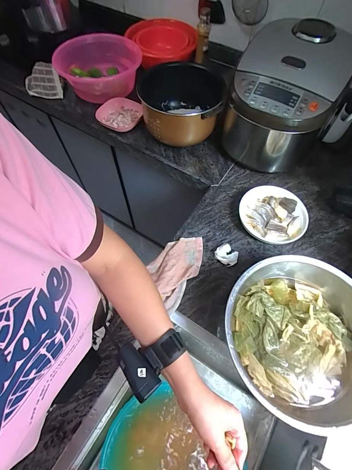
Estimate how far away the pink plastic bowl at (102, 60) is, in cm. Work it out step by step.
Endpoints: (51, 61), (141, 61)
Real size ≈ 32.0 cm
Apparent size = 141 − 51 = 90 px
Focal length ≈ 250 px
Distance = focal length × real size / apparent size = 250 × 32.0 / 90 = 88.9 cm
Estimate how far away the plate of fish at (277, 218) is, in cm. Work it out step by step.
Endpoints: (238, 214), (308, 214)
Real size ≈ 18.2 cm
Apparent size = 308 − 238 = 70 px
Distance = focal length × real size / apparent size = 250 × 18.2 / 70 = 65.0 cm
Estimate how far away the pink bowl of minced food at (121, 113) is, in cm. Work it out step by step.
Endpoints: (95, 115), (142, 115)
Real size ≈ 15.9 cm
Apparent size = 142 − 95 = 47 px
Distance = focal length × real size / apparent size = 250 × 15.9 / 47 = 84.6 cm
